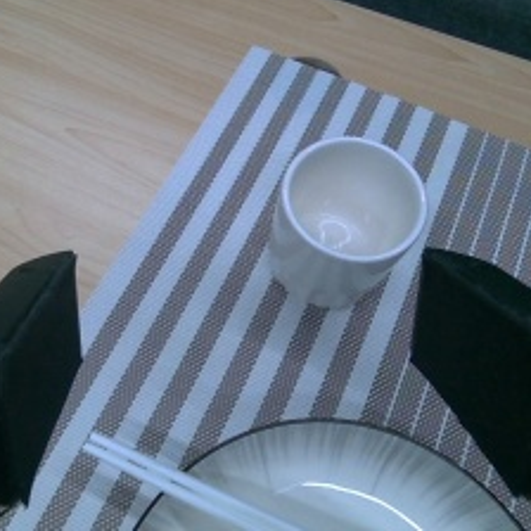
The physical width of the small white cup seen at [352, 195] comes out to 8.3 centimetres.
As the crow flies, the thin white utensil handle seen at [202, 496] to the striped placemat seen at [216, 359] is 7.4 centimetres.
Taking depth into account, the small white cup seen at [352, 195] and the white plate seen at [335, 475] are 13.3 centimetres apart.
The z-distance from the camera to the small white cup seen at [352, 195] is 26.1 centimetres.
